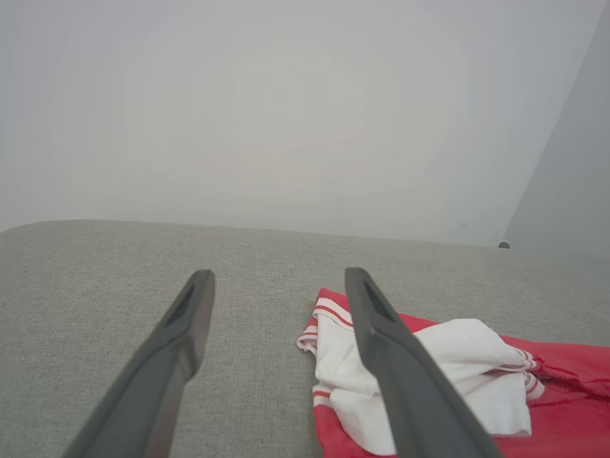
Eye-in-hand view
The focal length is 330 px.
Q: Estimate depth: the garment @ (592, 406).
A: Estimated at 24.2 cm.
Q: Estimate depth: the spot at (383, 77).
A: Estimated at 58.0 cm.
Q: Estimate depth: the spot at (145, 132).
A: Estimated at 58.2 cm.
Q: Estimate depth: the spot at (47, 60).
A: Estimated at 50.8 cm.
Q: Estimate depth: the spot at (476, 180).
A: Estimated at 69.9 cm.
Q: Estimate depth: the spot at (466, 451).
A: Estimated at 5.6 cm.
